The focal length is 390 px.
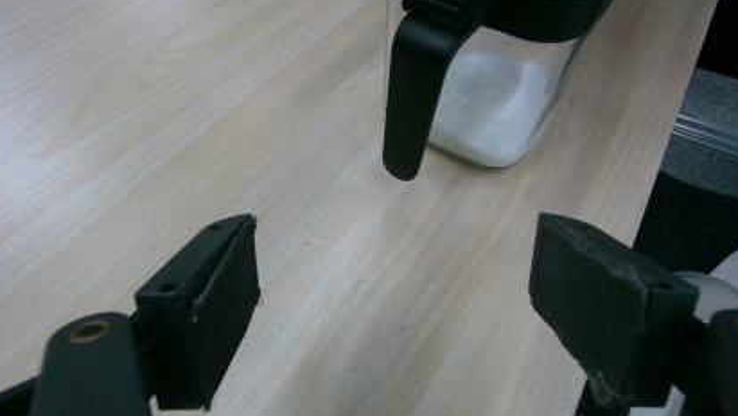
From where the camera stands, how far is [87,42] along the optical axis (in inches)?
9.06

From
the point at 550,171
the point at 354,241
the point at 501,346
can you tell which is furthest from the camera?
the point at 550,171

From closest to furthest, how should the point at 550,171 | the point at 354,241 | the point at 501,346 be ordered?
the point at 501,346
the point at 354,241
the point at 550,171

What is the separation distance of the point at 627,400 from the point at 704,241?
0.901 feet

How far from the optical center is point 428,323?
0.463 feet

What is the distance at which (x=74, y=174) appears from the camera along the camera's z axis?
17.5cm

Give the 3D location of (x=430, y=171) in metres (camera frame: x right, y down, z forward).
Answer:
(0.028, -0.017, 0.179)

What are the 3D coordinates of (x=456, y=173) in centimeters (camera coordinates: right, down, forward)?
(4.0, -1.6, 17.8)

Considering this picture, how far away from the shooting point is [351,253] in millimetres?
156

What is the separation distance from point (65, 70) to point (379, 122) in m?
0.180

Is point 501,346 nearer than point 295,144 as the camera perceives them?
Yes

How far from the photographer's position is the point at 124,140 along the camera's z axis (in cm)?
18.7

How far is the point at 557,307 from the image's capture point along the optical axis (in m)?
0.090

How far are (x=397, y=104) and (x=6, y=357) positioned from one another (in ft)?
0.525

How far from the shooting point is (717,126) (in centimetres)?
94.1

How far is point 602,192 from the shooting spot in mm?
174

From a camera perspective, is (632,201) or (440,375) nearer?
(440,375)

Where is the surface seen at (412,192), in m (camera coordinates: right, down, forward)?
(0.019, -0.007, 0.172)

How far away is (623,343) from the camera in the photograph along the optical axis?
0.231ft

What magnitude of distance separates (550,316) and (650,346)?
0.026 metres

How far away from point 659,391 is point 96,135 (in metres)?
0.231

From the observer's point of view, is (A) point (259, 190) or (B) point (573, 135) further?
(B) point (573, 135)

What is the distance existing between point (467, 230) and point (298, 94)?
0.113 meters
